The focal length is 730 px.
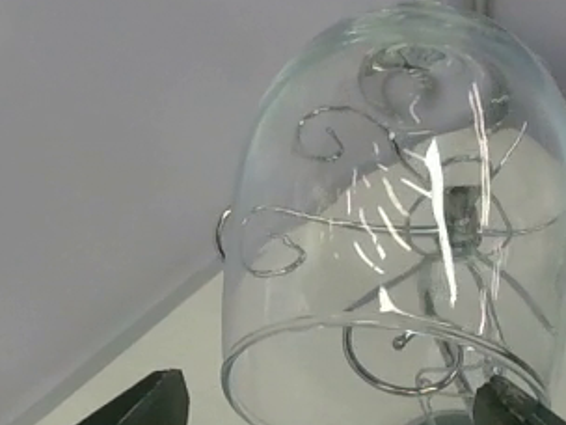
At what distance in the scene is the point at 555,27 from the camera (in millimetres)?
984

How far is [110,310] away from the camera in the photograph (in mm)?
783

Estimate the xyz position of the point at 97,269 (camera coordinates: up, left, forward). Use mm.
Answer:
(-59, 188, 751)

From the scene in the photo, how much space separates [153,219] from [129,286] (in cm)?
7.8

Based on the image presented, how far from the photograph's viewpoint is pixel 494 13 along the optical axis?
1.04m

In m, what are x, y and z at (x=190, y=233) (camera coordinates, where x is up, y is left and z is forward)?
(-0.026, 0.103, 0.827)

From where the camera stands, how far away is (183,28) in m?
0.72

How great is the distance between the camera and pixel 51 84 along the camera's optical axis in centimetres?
64.6

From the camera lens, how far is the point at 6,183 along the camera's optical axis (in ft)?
2.12

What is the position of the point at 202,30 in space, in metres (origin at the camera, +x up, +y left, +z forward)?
(0.174, 0.078, 0.737)

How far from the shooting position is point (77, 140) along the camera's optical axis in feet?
2.24

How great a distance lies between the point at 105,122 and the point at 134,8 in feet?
0.34

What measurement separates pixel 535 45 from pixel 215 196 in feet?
1.68

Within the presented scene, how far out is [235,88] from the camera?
795 millimetres

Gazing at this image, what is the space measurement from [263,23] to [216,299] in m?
0.30

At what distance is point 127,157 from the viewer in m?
0.73
